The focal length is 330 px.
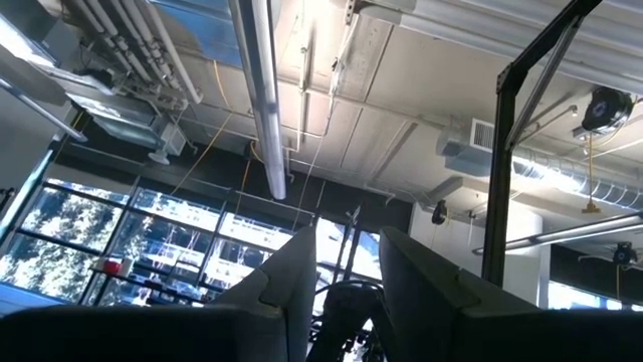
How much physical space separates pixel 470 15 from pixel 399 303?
183.3 centimetres

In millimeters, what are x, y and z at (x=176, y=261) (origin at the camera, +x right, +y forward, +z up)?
(-1666, 3656, -876)

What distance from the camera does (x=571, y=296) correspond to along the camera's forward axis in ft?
12.52

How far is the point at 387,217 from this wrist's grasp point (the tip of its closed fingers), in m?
4.07

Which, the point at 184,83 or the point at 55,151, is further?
the point at 55,151

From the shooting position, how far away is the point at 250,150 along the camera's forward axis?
12.787ft

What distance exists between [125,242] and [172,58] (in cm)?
231.6

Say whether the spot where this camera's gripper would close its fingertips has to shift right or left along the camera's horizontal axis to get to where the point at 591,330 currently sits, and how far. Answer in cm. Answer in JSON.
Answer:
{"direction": "right", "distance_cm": 2.0}

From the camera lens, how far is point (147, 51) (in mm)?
2439

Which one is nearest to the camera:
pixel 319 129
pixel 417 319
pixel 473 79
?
pixel 417 319

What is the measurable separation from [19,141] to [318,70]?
3.35m

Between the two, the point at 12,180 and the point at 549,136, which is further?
the point at 12,180

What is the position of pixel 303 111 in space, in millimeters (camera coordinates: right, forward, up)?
(-185, 3019, 677)

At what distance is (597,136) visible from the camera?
7.848ft

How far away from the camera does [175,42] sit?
8.662ft

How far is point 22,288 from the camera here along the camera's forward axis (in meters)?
3.47

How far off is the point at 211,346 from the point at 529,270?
14.468 feet

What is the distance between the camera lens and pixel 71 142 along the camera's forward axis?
3.99 m

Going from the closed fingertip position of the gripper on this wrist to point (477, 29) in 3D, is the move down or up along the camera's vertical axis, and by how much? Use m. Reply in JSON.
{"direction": "up", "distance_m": 0.767}

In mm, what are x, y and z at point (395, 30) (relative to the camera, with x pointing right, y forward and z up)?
(462, 2091, 992)

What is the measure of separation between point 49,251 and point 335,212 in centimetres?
326.2

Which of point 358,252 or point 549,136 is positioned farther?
point 358,252

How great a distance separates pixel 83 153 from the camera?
3961 mm

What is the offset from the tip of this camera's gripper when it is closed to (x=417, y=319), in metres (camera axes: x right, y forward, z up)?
(0.012, -0.034, -0.012)

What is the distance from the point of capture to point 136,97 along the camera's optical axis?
10.089ft

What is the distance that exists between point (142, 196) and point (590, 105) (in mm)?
4352

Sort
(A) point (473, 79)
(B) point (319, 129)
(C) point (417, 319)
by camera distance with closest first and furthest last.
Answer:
(C) point (417, 319)
(A) point (473, 79)
(B) point (319, 129)
